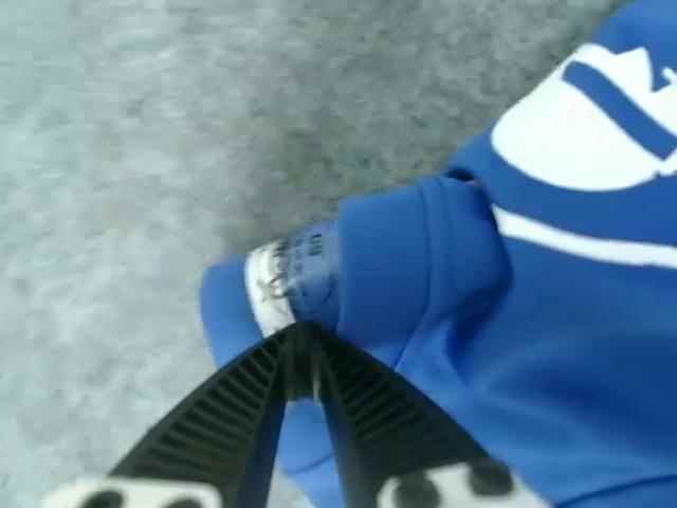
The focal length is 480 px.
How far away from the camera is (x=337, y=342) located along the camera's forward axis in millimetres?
120

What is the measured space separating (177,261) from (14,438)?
0.316 feet

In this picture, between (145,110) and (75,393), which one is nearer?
(145,110)

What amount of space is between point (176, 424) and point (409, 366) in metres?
0.06

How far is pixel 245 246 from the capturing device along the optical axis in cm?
14.6

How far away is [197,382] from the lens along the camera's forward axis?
0.517 feet

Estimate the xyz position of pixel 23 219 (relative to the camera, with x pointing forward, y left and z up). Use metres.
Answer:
(0.157, 0.102, 0.012)

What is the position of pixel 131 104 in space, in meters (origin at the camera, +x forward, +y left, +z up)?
(0.144, 0.061, 0.045)

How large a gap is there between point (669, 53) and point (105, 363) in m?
0.18

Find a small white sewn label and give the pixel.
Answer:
[277,286]

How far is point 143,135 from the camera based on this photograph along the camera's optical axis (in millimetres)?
145

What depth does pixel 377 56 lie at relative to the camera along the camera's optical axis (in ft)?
0.43

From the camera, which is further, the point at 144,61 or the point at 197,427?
the point at 144,61

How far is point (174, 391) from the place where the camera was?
0.524 ft

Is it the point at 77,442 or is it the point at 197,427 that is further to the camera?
the point at 77,442

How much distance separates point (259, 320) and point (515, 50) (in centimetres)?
9.9

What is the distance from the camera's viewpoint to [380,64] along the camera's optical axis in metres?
0.13

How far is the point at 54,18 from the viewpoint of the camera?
0.14 meters
